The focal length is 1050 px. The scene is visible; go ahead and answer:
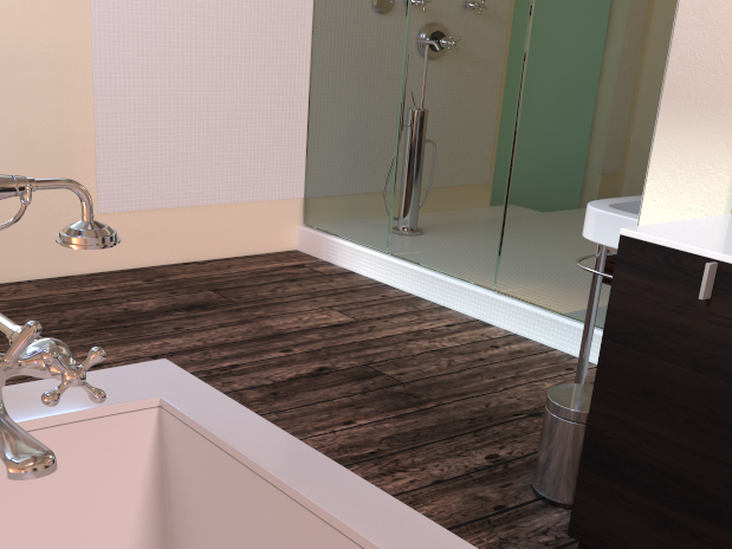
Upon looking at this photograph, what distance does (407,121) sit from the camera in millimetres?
4513

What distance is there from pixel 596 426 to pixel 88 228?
1.17 metres

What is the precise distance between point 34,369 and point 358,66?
3688mm

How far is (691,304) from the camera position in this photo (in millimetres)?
1804

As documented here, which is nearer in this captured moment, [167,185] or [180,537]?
[180,537]

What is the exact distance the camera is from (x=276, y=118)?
4.97 m

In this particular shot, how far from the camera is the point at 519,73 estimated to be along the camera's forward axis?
13.1ft

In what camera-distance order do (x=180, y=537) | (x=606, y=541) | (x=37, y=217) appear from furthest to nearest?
1. (x=37, y=217)
2. (x=606, y=541)
3. (x=180, y=537)

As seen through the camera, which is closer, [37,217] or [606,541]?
[606,541]

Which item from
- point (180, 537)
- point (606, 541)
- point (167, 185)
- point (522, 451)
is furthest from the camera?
point (167, 185)

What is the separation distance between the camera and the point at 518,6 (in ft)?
13.0

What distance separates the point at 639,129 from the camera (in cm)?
358

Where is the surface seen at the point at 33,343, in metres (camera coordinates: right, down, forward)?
(-0.38, 0.08, 1.21)

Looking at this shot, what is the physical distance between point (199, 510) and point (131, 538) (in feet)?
0.42

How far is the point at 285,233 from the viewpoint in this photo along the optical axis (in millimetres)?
5184

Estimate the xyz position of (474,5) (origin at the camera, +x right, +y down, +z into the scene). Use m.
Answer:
(0.42, -1.03, 4.14)

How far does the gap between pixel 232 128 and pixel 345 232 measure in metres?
0.70

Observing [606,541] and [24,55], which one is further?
[24,55]

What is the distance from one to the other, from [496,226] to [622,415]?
225cm

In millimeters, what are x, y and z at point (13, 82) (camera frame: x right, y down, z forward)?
(-1373, -743, 4192)

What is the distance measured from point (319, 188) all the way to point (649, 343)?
332 centimetres

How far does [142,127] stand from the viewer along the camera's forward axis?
457cm

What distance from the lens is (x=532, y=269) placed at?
159 inches
